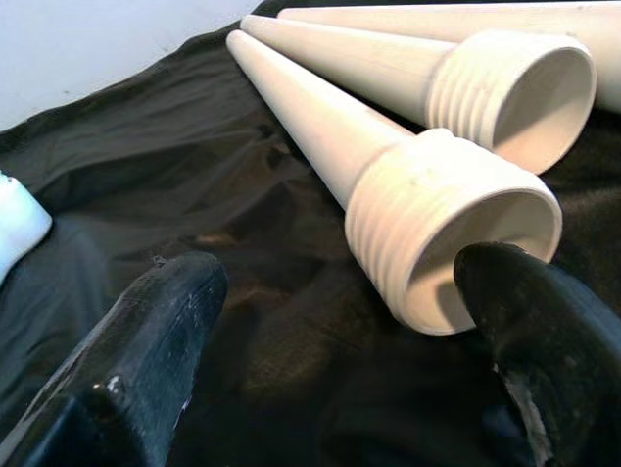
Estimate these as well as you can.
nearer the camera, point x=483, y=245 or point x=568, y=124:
Point x=483, y=245
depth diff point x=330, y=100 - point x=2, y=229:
-8.1 cm
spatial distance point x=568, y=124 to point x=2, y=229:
31.4 cm
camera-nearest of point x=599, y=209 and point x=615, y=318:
Point x=615, y=318
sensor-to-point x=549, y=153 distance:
13.3 cm
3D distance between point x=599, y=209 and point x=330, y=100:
10.9 cm
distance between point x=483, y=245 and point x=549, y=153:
6.0 cm
